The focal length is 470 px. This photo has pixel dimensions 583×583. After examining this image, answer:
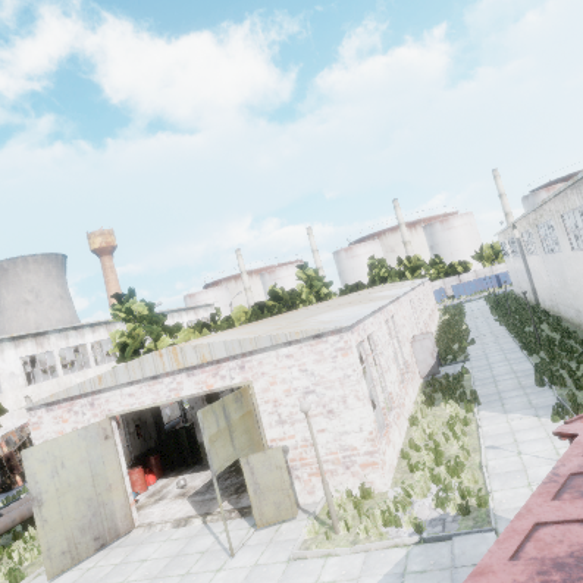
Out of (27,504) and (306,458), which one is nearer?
(306,458)

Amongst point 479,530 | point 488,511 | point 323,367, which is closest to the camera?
point 479,530

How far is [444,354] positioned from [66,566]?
2376 cm

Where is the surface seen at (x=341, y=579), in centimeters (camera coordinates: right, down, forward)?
(115, 624, 1068)

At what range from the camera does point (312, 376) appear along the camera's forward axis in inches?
583

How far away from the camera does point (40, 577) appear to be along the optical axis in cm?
1588

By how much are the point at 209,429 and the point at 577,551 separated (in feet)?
33.9

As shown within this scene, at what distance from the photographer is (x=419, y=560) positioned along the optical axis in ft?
34.2

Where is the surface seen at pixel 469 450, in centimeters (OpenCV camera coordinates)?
(564, 497, 1478)

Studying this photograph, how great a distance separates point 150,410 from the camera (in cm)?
2401

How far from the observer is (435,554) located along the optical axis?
10.4 metres

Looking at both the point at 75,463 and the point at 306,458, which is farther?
the point at 75,463

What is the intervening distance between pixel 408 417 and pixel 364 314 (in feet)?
17.9

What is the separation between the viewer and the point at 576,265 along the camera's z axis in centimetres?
2403

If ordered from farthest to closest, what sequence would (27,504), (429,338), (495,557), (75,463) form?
(429,338) → (27,504) → (75,463) → (495,557)

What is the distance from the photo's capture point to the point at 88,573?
15.1 meters

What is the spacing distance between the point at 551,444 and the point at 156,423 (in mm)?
18044

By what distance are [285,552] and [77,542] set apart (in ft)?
24.3

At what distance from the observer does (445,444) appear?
16.4 meters

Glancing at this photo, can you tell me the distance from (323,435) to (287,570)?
393 centimetres

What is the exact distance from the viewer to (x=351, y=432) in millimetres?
14493

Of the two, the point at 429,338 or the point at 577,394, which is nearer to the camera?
the point at 577,394

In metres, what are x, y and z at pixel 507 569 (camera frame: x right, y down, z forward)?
(2.00, 2.54, 4.36)
